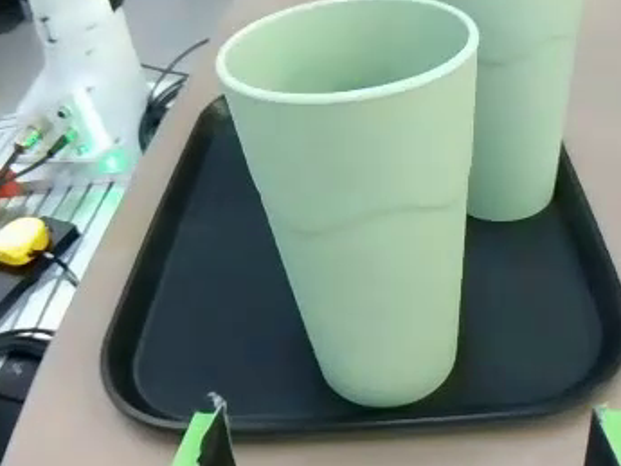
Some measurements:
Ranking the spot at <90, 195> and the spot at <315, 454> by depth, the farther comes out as the spot at <90, 195>.
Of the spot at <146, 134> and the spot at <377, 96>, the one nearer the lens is the spot at <377, 96>.
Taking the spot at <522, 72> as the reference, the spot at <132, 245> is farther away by 11 centimetres.
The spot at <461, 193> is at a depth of 22 centimetres.
